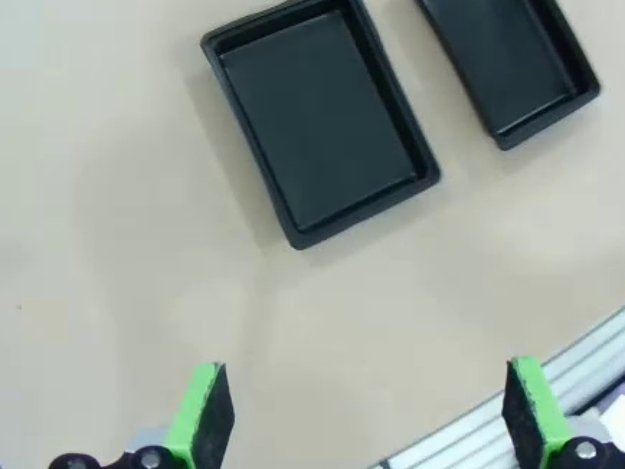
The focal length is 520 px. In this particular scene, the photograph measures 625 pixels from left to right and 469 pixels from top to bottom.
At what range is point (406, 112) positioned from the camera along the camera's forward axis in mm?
420

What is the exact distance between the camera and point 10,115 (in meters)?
0.397

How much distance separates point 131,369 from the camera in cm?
42.3

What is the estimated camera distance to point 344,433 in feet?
1.480

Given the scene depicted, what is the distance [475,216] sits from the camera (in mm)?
458

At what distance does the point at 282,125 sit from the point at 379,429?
286mm

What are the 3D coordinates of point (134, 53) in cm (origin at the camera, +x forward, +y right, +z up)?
(41.0, -15.6, 15.2)

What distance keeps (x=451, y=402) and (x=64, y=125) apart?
430 millimetres

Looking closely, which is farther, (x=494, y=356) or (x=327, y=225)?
(x=494, y=356)

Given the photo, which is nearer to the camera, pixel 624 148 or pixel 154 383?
pixel 154 383

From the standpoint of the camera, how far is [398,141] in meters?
0.443

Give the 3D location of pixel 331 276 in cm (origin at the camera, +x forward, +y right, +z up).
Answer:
(44.2, 1.6, -3.6)

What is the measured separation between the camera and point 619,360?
2.111 ft

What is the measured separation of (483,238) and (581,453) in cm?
37.1

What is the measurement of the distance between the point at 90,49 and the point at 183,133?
0.116 m

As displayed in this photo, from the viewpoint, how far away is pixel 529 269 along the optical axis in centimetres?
46.8

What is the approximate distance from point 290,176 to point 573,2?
1.168ft

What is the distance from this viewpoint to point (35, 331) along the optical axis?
0.409 meters

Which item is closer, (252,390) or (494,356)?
(252,390)

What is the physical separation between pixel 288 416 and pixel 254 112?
26.5 centimetres

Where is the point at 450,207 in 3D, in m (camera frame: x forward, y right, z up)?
(0.454, 0.123, 0.024)
